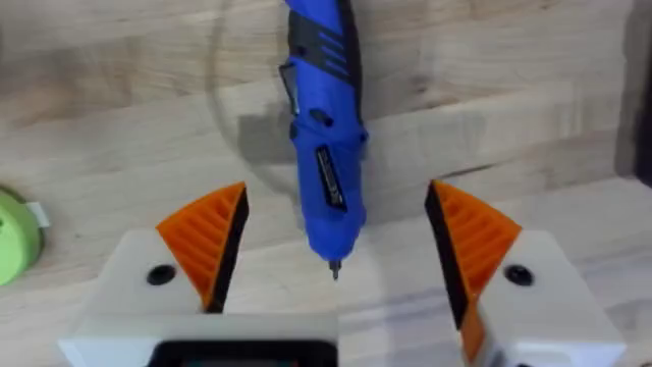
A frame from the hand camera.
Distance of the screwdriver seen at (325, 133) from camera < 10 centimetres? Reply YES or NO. NO.
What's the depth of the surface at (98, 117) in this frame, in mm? 277 millimetres, roughly.
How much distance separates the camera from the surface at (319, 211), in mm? 267 millimetres or so.
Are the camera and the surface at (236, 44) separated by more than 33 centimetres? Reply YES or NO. NO.
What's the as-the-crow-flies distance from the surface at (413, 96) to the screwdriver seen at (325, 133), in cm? The distance is about 8.3 centimetres.
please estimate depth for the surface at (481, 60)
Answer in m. Maybe 0.281 metres.
